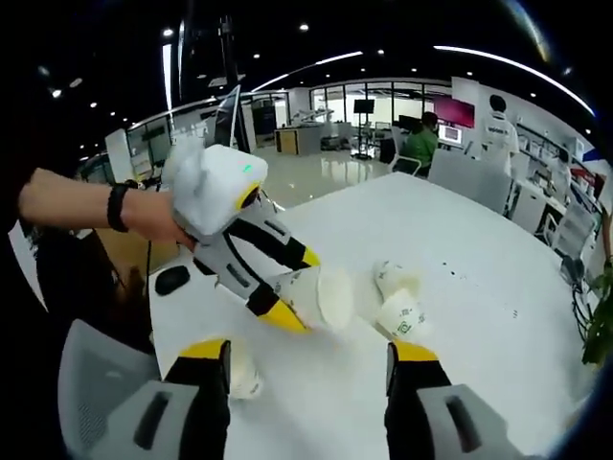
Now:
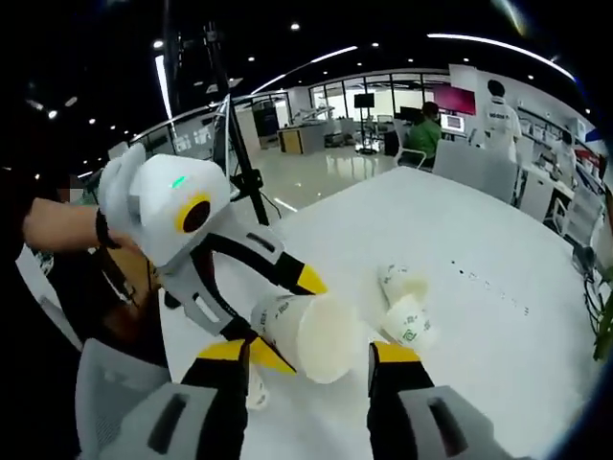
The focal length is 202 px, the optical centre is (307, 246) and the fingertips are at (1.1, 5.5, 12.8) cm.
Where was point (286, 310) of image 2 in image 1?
[299, 278]
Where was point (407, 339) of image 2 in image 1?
[402, 331]
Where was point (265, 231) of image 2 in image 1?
[276, 220]
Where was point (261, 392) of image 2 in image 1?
[255, 381]
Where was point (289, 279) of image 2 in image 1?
[293, 259]
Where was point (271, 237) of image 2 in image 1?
[281, 225]
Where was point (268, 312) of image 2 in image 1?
[282, 282]
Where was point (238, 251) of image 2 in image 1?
[254, 235]
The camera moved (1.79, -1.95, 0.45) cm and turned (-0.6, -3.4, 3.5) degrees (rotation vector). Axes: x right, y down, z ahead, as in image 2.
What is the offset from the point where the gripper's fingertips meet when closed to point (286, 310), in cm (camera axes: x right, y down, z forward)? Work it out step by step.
Match in image 1: (299, 278)
Lens distortion: too large to triangulate
Depth by eye ≈ 14.5 cm
Right of the camera ≈ -1.5 cm
Down from the camera ≈ 4.8 cm
Offset = (right, down, depth) - fingertips = (-1.5, 4.8, 14.5) - (1.1, 5.5, 12.8) = (-2.6, -0.7, 1.7) cm
Between the fingers? no
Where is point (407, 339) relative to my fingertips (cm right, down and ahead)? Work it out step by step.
Match in image 1: (402, 331)
Lens distortion: too large to triangulate
Depth by eye ≈ 23.4 cm
Right of the camera ≈ 13.9 cm
Down from the camera ≈ 12.9 cm
Offset = (right, down, depth) - fingertips = (13.9, 12.9, 23.4) - (1.1, 5.5, 12.8) = (12.8, 7.4, 10.6) cm
Between the fingers? no
